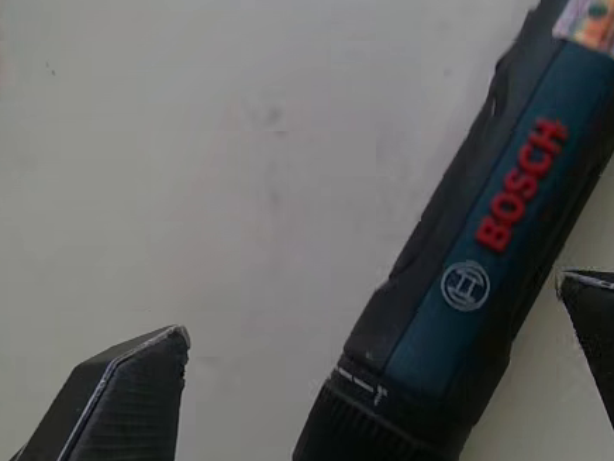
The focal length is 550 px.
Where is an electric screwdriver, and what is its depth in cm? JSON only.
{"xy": [486, 247], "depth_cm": 12.5}
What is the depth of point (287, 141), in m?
0.169
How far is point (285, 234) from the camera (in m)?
0.165
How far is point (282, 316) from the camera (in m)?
0.160
